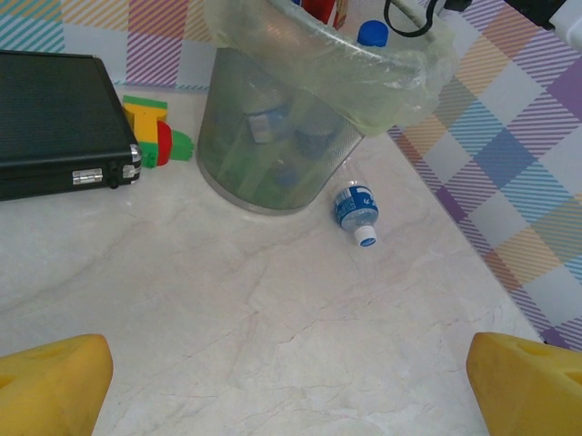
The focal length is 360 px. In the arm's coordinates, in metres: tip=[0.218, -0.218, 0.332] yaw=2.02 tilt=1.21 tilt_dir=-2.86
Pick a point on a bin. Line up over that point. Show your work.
Bin: pixel (273, 145)
Spot straight below the gripper: below the picture
Error right in the picture ≈ 0.054 m
Error up in the picture ≈ 0.316 m
Picture right, in the arm's axes = (cos(yaw), sin(yaw)) = (cos(2.02), sin(2.02)) = (-0.434, 0.901)
Picture up, in the arm's axes = (-sin(yaw), cos(yaw)) = (-0.901, -0.434)
Move = error right · picture right + error up · picture up = 0.054 · (-0.434, 0.901) + 0.316 · (-0.901, -0.434) = (-0.308, -0.088) m
Target = tip + move = (0.218, -0.218) + (-0.308, -0.088) = (-0.090, -0.306) m
Distance to move = √((-0.308)² + (-0.088)²) = 0.320 m
Lined up before the move (within 0.02 m)? 0.320 ≥ 0.02, so no
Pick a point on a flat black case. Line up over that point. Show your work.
Flat black case: pixel (55, 123)
Spot straight below the gripper: below the picture
Error right in the picture ≈ -0.193 m
Error up in the picture ≈ 0.325 m
Picture right, in the arm's axes = (cos(yaw), sin(yaw)) = (cos(2.02), sin(2.02)) = (-0.434, 0.901)
Picture up, in the arm's axes = (-sin(yaw), cos(yaw)) = (-0.901, -0.434)
Move = error right · picture right + error up · picture up = -0.193 · (-0.434, 0.901) + 0.325 · (-0.901, -0.434) = (-0.209, -0.315) m
Target = tip + move = (0.218, -0.218) + (-0.209, -0.315) = (0.009, -0.533) m
Distance to move = √((-0.209)² + (-0.315)²) = 0.378 m
Lined up before the move (within 0.02 m)? 0.378 ≥ 0.02, so no
